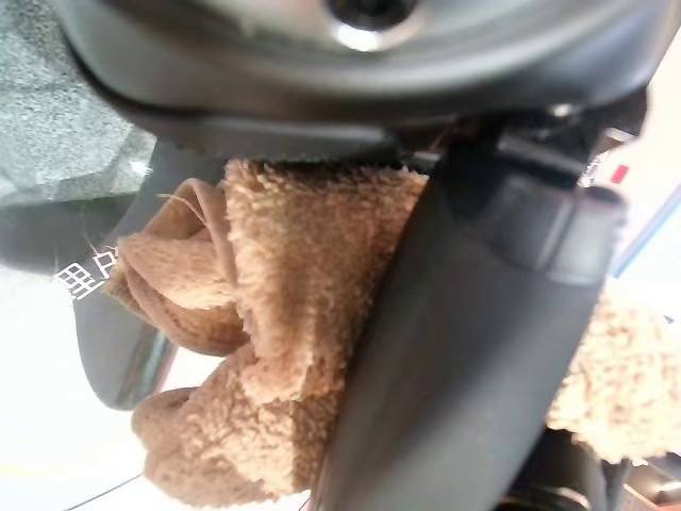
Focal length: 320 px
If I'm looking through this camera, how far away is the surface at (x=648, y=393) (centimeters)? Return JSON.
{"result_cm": 7.1}
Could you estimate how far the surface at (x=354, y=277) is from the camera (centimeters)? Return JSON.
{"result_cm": 7.0}
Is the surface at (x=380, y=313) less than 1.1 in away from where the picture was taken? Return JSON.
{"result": false}
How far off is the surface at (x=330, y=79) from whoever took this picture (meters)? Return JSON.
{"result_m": 0.046}
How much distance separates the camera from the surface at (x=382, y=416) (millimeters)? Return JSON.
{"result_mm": 62}
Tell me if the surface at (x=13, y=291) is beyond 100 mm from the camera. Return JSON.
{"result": true}
